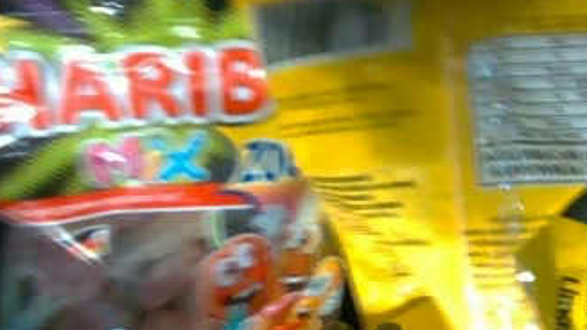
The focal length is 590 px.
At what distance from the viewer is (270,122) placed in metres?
0.17

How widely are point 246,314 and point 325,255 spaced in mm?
28

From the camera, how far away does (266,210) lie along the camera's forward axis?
175mm

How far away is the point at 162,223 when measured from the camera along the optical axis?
18.2cm

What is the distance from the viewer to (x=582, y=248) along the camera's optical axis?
144 mm

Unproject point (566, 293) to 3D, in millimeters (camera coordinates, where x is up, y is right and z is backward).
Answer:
(-34, 72, -147)

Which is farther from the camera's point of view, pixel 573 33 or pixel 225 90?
pixel 225 90

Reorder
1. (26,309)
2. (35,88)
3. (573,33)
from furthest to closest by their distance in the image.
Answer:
(26,309) → (35,88) → (573,33)

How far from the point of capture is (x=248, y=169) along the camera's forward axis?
0.571 feet

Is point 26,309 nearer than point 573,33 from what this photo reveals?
No

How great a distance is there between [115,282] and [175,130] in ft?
0.17

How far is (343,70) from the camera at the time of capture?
122 millimetres

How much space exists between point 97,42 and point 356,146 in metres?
0.08

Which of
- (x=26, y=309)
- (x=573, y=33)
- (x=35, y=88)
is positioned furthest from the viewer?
(x=26, y=309)

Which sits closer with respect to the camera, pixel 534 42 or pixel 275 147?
pixel 534 42

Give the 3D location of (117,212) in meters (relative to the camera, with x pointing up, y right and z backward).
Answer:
(-0.014, -0.052, -0.182)

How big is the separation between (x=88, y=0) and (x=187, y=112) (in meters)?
0.04

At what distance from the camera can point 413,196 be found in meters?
0.13

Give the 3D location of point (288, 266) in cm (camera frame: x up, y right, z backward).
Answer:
(-2.9, -0.1, -17.0)

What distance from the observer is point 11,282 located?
188 mm

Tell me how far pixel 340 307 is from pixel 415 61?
79 mm

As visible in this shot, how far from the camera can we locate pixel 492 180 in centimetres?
12.9
